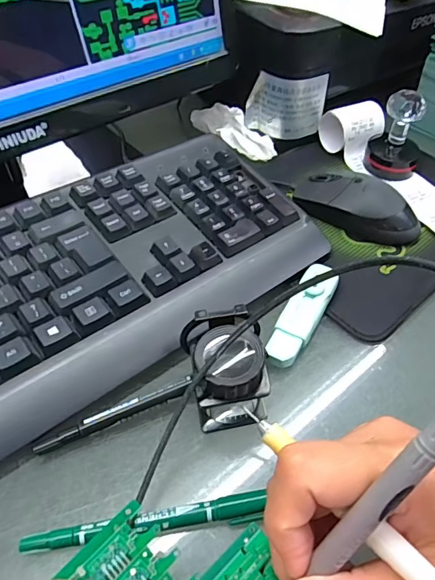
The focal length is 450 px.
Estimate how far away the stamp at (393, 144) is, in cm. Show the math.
Edges: (405, 89), (386, 180)
True size ≈ 9.0 cm
Size in the image = √((405 − 386)² + (180 − 89)²) = 93 px
Distance from the camera = focal length × true size ÷ size in the image = 450 × 9.0 ÷ 93 = 43.5 cm
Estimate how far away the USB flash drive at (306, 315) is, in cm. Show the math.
Edges: (327, 266), (274, 365)
True size ≈ 7.9 cm
Size in the image = √((327 − 274)² + (365 − 266)²) = 112 px
Distance from the camera = focal length × true size ÷ size in the image = 450 × 7.9 ÷ 112 = 31.7 cm
